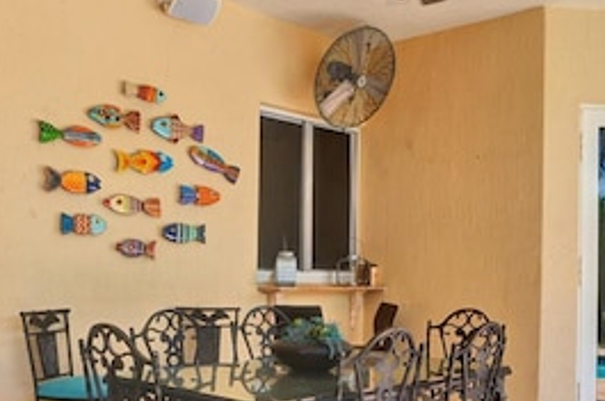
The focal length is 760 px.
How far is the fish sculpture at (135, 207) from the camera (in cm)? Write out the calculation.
Endpoints: (101, 203), (162, 207)
Actual span: about 36.0 cm
Apparent span = sqrt((162 - 101)^2 + (207 - 203)^2) = 61 px
Distance = focal length * actual span / apparent span = 760 * 36.0 / 61 = 448.5 cm
